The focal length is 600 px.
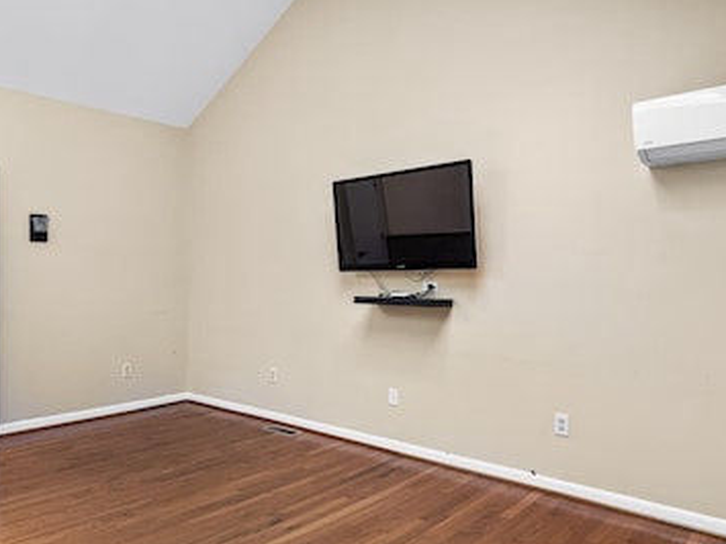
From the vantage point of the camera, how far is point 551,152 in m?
3.82

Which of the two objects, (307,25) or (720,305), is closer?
(720,305)

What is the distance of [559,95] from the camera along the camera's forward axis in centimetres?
379

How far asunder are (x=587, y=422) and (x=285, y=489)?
1844 mm

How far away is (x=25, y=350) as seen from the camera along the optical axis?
4677 millimetres

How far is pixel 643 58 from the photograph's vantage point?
138 inches

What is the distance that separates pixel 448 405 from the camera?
4.21 m

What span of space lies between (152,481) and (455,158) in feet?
9.63

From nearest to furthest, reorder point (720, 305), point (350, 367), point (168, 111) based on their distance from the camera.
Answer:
point (720, 305), point (350, 367), point (168, 111)

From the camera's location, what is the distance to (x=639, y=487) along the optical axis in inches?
137

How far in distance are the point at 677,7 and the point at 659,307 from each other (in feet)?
5.17

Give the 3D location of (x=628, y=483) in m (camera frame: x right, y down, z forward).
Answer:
(1.46, 1.20, 3.51)

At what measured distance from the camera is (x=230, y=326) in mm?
5594

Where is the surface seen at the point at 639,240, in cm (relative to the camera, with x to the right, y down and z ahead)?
(148, -16, 350)

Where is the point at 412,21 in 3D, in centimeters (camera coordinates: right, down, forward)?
(32, -178, 443)

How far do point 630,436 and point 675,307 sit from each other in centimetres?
76

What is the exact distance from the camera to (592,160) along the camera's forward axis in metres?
3.67

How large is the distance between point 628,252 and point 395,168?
1.70 metres

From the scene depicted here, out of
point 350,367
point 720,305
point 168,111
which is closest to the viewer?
point 720,305

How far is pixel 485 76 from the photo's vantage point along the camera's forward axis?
408cm

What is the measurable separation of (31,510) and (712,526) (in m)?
3.62

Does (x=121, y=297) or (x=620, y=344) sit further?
(x=121, y=297)

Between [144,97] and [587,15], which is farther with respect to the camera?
[144,97]
